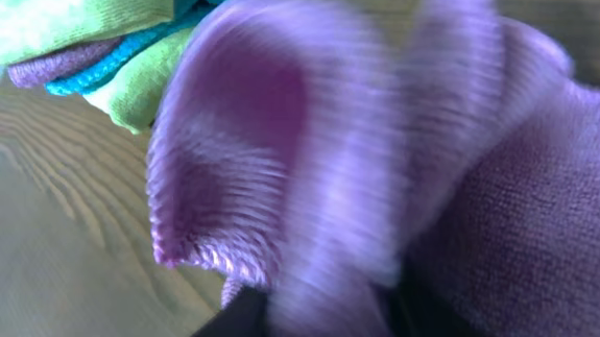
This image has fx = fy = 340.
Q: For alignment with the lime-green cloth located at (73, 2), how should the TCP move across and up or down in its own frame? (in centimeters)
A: 15.6 left and 6.7 up
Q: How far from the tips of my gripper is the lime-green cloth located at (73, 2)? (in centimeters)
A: 22.4
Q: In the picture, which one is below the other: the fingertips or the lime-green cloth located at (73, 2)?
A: the fingertips
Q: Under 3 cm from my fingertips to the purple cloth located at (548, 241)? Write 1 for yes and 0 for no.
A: 0
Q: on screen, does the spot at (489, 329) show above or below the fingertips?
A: below
